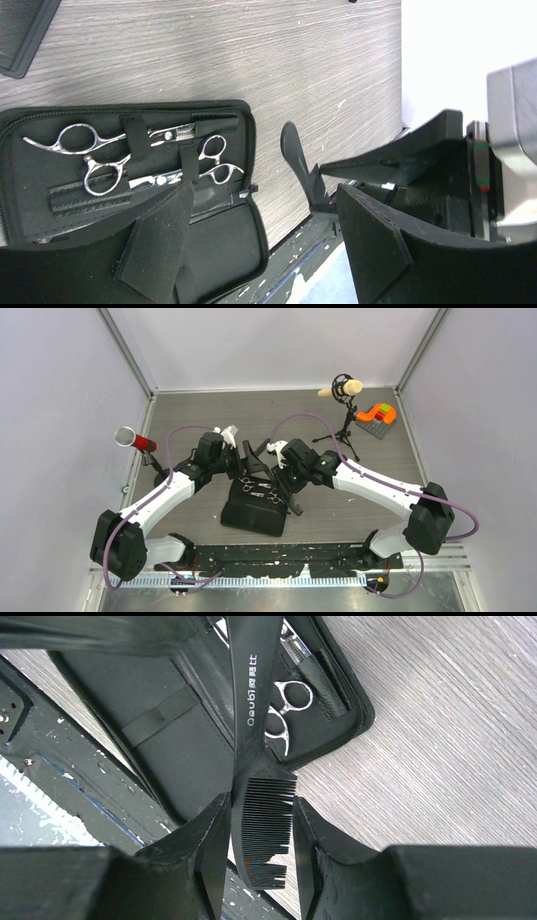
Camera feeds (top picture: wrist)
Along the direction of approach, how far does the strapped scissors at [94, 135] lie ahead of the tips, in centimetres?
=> 6.1 centimeters
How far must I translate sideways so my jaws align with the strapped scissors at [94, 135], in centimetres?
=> left by 12.9 centimeters
